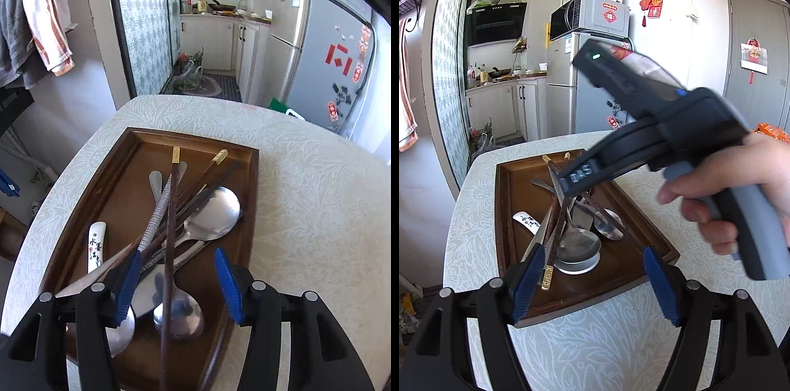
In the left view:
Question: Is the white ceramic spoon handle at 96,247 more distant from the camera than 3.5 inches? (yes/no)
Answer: Yes

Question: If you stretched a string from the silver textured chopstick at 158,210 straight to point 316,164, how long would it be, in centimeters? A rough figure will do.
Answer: 25 centimeters

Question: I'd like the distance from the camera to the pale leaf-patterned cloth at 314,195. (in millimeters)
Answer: 215 millimeters

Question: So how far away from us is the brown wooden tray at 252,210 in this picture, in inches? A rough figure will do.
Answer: 7 inches

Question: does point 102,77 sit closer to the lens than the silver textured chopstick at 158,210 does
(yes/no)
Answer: No

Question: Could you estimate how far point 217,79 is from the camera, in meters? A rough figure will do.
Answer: 1.63 meters

